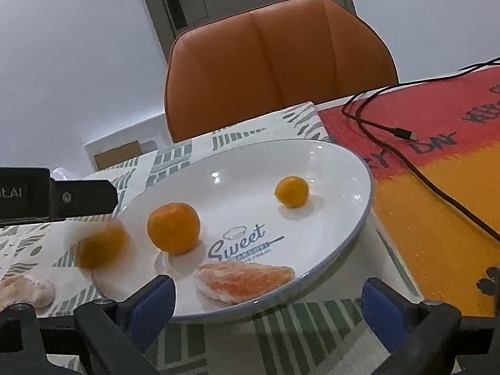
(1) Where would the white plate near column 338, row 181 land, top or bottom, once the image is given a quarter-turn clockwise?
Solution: bottom
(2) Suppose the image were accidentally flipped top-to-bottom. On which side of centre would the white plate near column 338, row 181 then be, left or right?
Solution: right
